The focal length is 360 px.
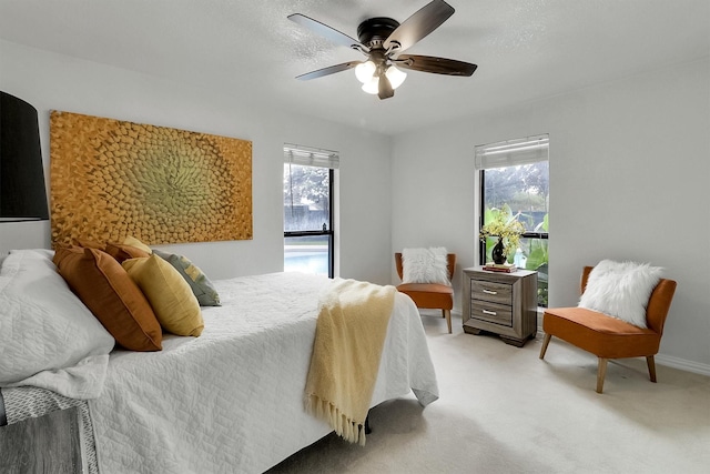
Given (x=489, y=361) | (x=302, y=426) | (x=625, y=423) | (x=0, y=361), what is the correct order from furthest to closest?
(x=489, y=361) → (x=625, y=423) → (x=302, y=426) → (x=0, y=361)

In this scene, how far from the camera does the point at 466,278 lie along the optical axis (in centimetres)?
389

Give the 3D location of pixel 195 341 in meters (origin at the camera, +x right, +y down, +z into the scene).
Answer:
(-0.69, 0.45, 1.57)

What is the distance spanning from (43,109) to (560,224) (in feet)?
14.6

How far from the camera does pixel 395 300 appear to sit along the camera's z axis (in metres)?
2.28

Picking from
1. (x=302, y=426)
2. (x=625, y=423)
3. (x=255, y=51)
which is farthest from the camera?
(x=255, y=51)

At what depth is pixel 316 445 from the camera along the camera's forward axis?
78.3 inches

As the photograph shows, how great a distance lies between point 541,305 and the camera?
13.1 ft

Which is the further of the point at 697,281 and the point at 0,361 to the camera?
the point at 697,281

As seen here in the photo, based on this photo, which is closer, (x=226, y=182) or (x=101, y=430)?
(x=101, y=430)

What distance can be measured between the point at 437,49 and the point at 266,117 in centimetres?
196

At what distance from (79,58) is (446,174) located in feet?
12.2

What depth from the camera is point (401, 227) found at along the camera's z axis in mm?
5102

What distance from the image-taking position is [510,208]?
4.11 metres

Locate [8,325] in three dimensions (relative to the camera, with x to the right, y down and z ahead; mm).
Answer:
(-1047, 268, 1102)

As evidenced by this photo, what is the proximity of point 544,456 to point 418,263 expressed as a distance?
2.56 metres

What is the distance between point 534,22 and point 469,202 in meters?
2.32

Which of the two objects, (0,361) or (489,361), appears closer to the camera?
(0,361)

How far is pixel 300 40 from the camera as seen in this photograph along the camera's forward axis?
95.2 inches

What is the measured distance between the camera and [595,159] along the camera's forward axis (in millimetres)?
3395

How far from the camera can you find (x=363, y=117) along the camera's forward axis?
4246mm

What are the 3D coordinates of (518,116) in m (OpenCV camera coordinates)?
(1.75, -1.30, 3.91)

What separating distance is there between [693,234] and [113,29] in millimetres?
4437
